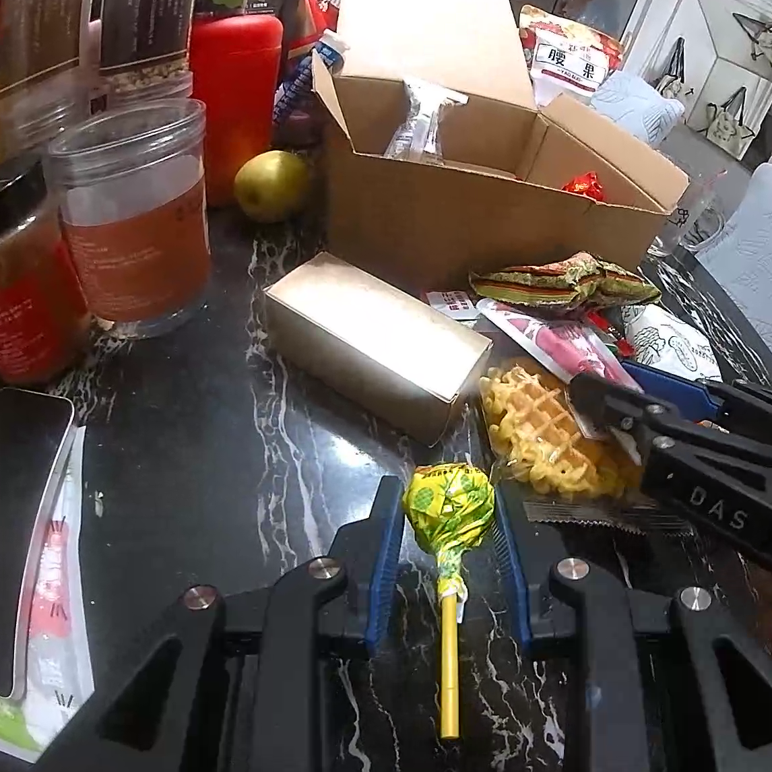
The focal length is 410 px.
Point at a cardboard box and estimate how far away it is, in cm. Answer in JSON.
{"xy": [391, 354], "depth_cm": 16.8}
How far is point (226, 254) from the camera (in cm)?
23.8
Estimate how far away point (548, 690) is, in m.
0.127
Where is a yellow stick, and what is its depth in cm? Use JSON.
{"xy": [446, 612], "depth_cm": 9.2}
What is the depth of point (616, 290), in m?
0.216
